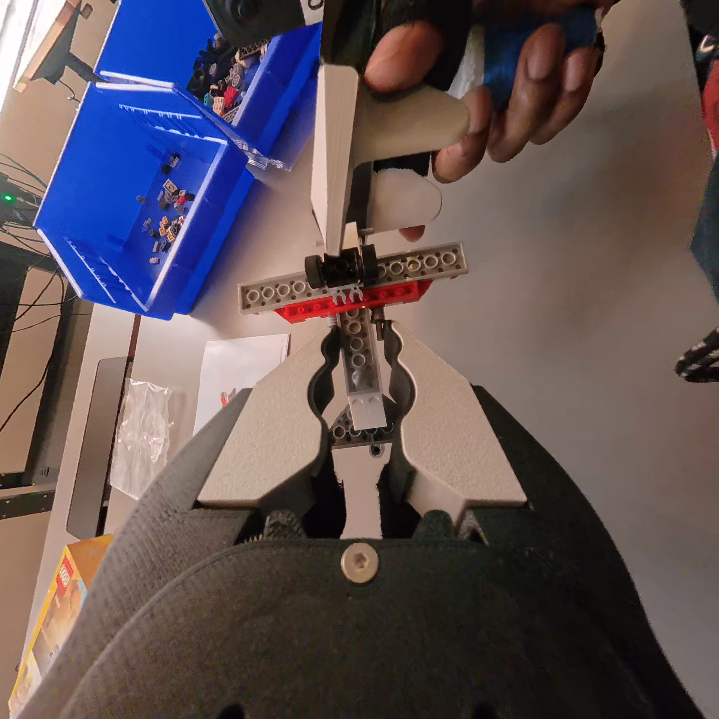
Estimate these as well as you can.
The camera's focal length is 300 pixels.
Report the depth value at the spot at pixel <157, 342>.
It's about 40.5 centimetres away.
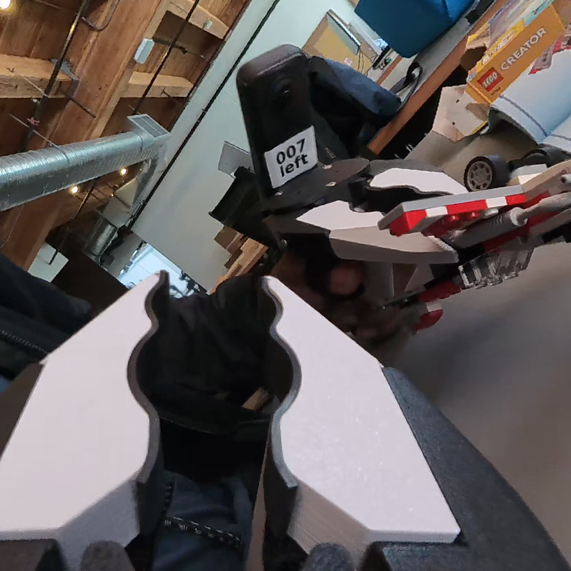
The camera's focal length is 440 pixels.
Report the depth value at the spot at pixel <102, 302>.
It's about 239.2 centimetres away.
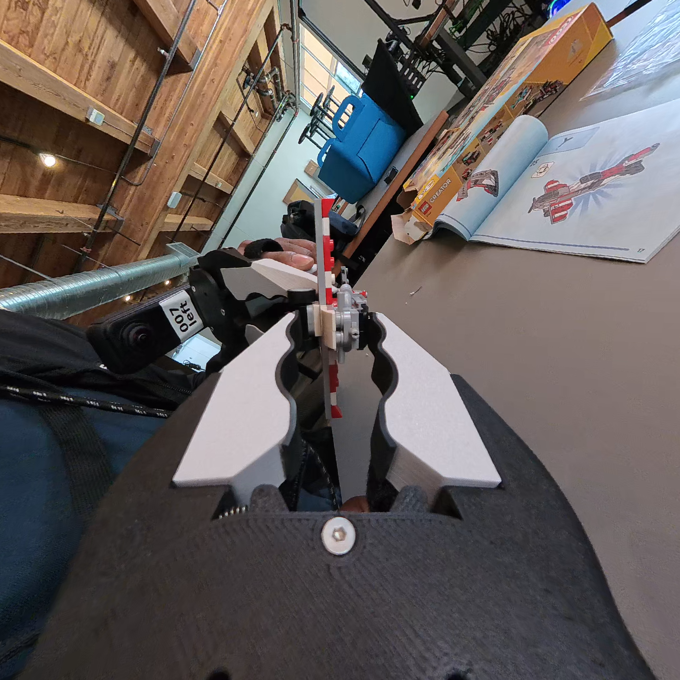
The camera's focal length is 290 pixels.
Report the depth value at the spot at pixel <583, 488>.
It's about 13.5 centimetres away.
